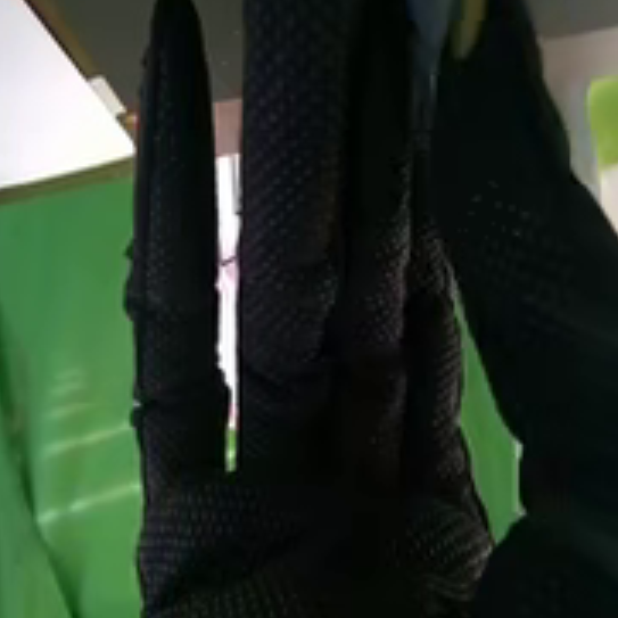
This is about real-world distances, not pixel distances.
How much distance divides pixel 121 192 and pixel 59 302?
0.253 metres

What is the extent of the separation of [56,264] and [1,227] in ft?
0.507

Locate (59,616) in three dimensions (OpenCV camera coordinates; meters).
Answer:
(-0.753, 0.522, 1.154)

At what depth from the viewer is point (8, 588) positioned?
1.118 m

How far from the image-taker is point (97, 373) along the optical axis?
1.144 meters

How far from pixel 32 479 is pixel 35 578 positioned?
0.552ft

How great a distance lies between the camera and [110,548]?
118.9 centimetres

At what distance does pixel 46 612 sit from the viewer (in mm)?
1142

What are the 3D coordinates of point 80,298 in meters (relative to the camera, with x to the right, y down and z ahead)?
(-0.674, -0.017, 1.117)

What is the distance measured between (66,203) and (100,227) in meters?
0.097

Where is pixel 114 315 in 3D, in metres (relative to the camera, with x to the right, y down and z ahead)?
(-0.585, 0.011, 1.144)

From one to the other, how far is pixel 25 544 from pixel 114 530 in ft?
0.790

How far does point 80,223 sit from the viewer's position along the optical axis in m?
1.095

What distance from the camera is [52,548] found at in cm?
114.2

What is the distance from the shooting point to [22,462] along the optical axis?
3.654 ft

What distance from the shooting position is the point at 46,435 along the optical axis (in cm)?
112.2

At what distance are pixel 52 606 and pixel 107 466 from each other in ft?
0.916

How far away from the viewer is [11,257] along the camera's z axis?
3.532ft
